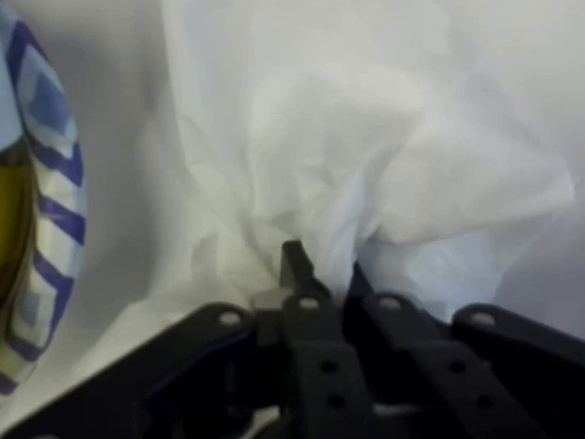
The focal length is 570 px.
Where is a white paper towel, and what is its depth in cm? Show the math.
Pixel: (359, 140)
Endpoints: (177, 125), (532, 125)
Size in the image = 532 - 177 = 355 px
Actual size ~ 9.4 cm
Distance from the camera = focal length * actual size / size in the image = 570 * 9.4 / 355 = 15.1 cm
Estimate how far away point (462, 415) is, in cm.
8.6
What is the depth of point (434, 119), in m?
0.143
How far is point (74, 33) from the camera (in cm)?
17.2
